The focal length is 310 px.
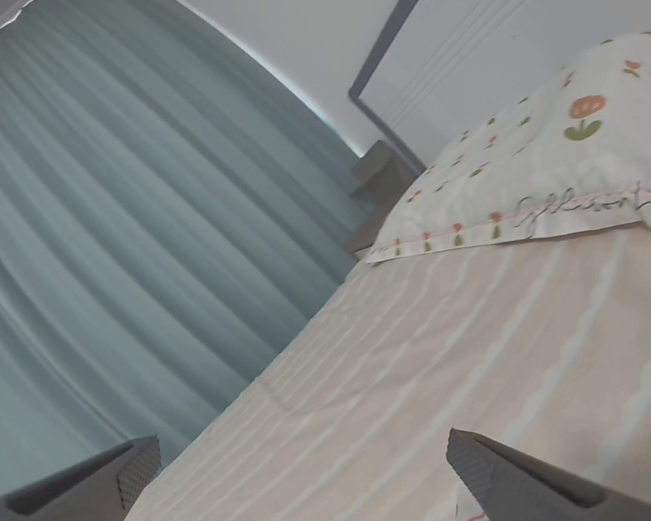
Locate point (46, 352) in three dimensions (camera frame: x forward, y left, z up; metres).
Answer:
(0.995, 1.238, -0.389)

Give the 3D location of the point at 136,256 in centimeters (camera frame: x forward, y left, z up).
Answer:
(114.2, 78.4, 2.9)

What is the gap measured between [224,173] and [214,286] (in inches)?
19.26

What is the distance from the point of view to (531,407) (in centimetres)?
20.6

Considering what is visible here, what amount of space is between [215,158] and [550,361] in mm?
1343

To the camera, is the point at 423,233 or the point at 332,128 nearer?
the point at 423,233

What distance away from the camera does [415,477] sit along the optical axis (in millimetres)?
234

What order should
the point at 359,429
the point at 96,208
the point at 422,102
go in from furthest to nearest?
the point at 96,208 > the point at 422,102 > the point at 359,429

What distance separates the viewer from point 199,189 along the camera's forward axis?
4.031 ft

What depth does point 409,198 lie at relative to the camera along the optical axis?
27.54 inches

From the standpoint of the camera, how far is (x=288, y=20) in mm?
957

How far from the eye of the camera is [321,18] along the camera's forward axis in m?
0.858

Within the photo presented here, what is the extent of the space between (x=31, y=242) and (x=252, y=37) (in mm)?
1347

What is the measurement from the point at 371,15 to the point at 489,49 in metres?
0.349

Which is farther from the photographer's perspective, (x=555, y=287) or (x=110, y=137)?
(x=110, y=137)

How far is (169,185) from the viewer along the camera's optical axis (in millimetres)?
1196

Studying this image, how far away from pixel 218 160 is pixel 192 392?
3.315 ft

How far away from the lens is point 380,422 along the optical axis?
33.5 centimetres

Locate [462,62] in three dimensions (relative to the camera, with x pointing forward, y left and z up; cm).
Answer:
(65.6, -34.0, 48.5)

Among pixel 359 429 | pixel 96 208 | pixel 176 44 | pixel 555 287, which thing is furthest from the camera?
pixel 176 44

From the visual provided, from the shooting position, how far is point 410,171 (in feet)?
3.839

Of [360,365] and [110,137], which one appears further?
[110,137]

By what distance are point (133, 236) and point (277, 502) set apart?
118.2 centimetres
